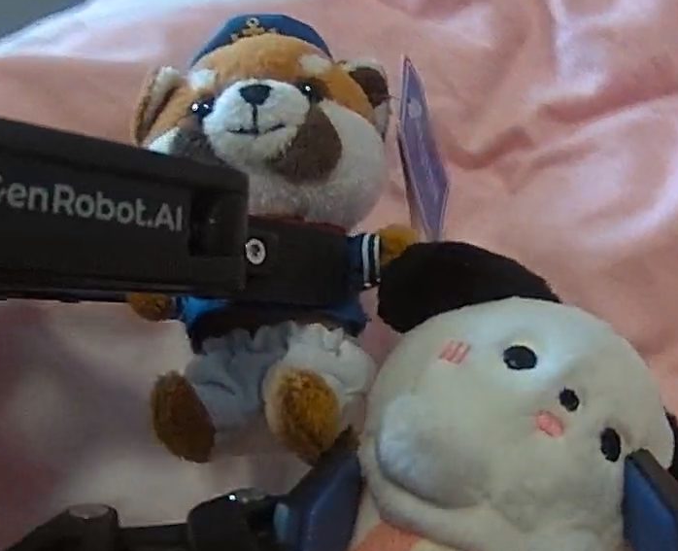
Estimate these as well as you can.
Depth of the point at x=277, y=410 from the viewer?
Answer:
15.8 cm
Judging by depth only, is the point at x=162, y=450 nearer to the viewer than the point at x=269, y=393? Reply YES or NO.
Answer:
NO
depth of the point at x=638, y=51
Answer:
30.1 cm
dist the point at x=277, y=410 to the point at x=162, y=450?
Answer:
9.0 cm
